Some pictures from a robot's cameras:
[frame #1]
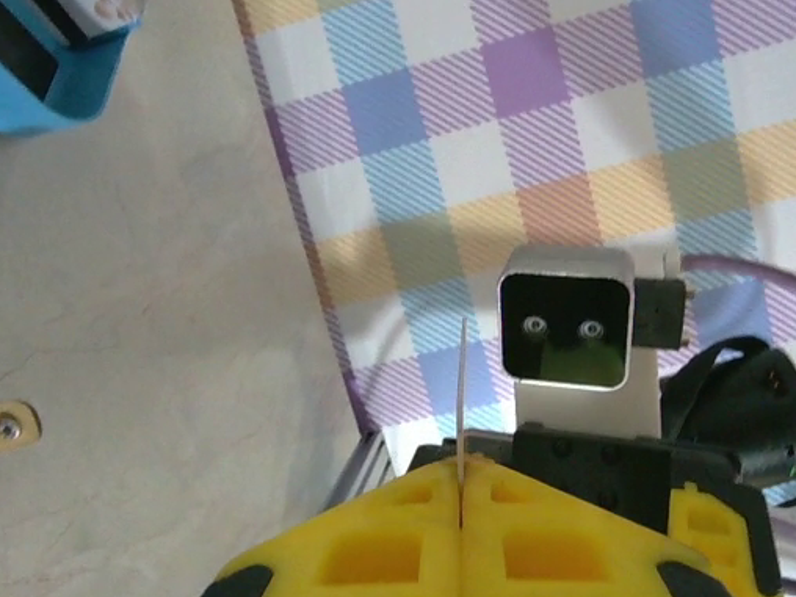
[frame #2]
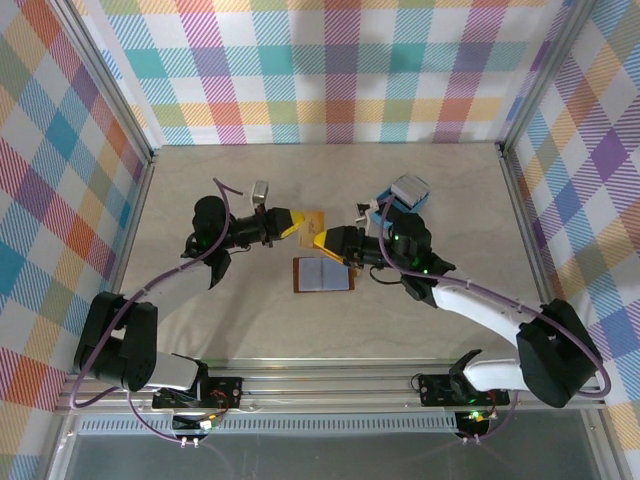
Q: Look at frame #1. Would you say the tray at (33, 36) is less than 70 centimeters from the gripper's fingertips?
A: Yes
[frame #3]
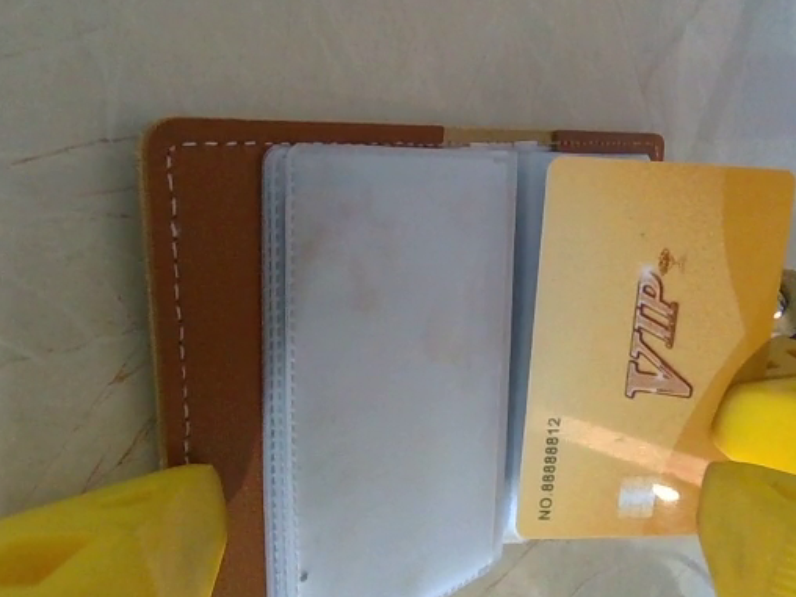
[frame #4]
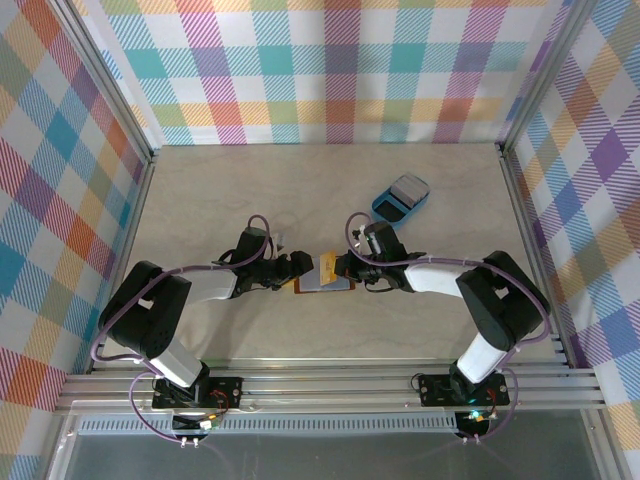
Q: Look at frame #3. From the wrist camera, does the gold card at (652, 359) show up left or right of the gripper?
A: right
